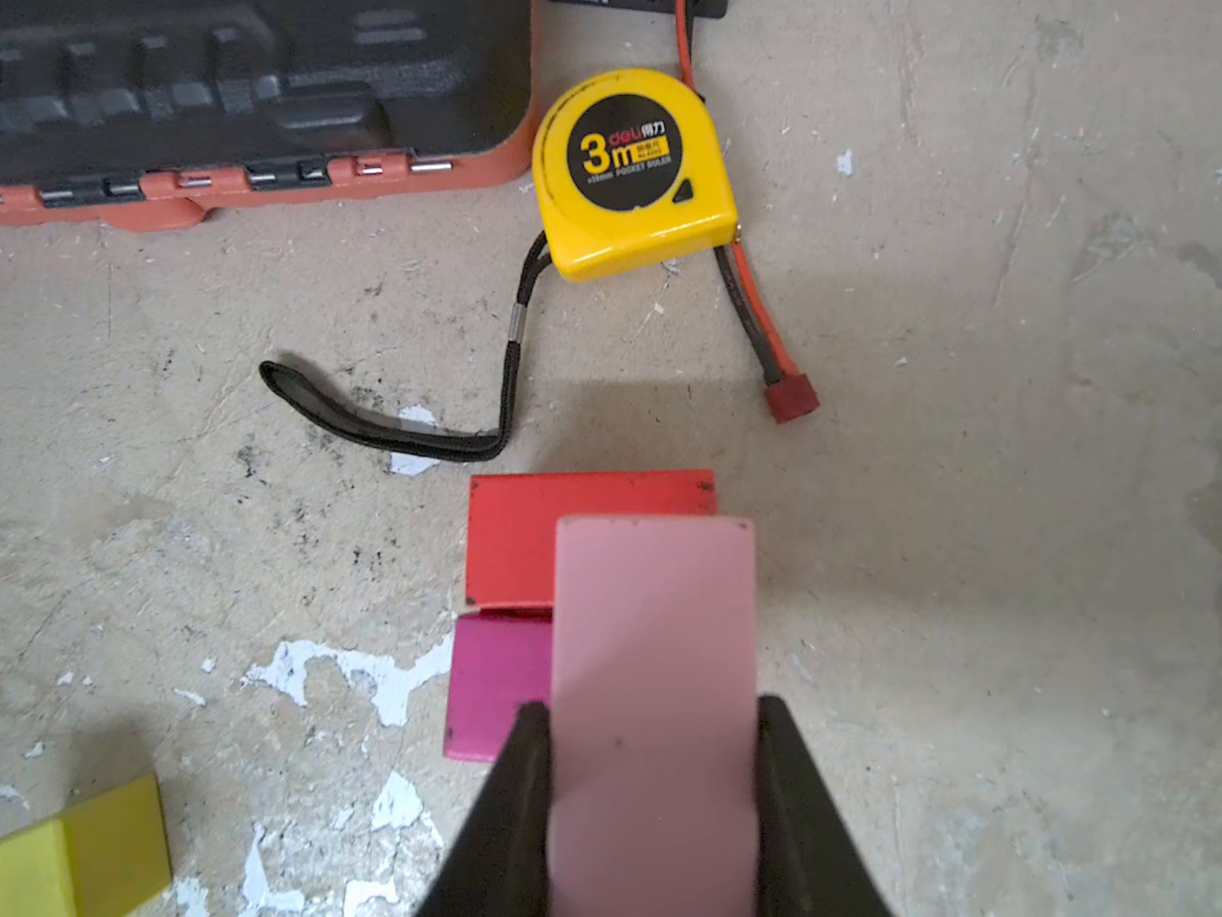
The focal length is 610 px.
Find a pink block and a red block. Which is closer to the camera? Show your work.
Pink block: pixel (650, 850), depth ≈ 8.4 cm
Red block: pixel (517, 507), depth ≈ 14.6 cm
Compare the depths: 8.4 < 14.6
Answer: pink block
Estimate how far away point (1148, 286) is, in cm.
19.2
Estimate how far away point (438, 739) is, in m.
0.18
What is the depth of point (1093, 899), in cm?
16.1
